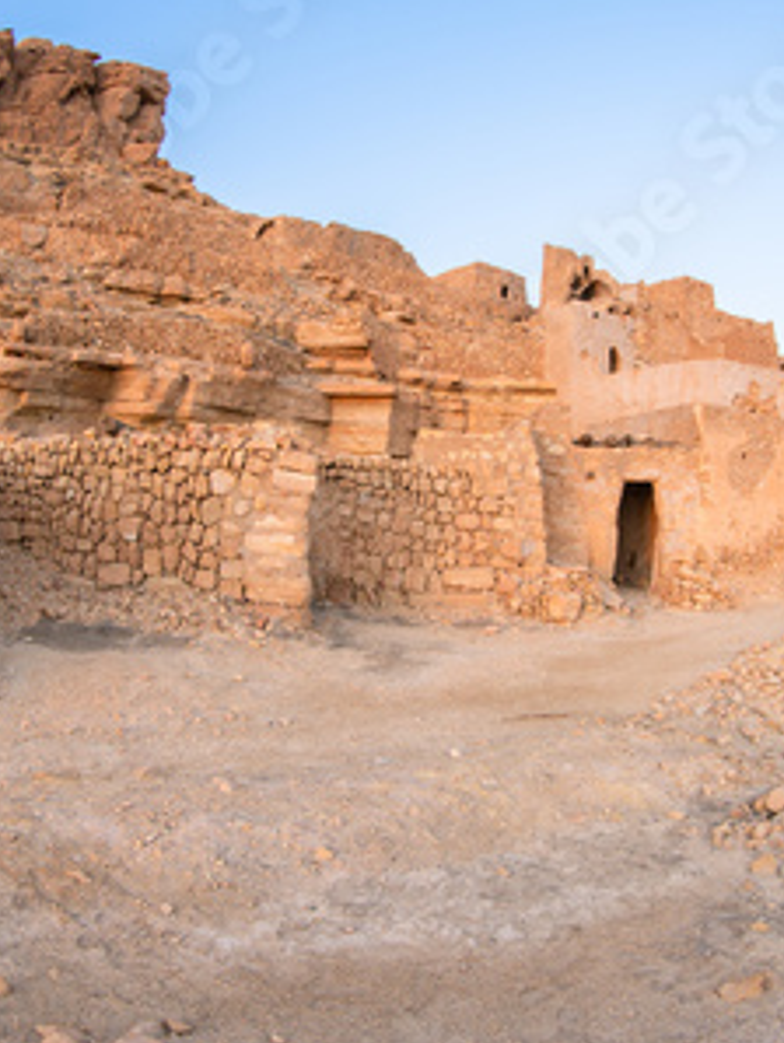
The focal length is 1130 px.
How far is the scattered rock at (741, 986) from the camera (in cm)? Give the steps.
Endpoints: (717, 996), (771, 981)
Physical span ~ 19.0 cm
Apparent span = sqrt((771 - 717)**2 + (996 - 981)**2) = 56 px
Depth = focal length * physical span / apparent span = 1130 * 19.0 / 56 = 383.4 cm
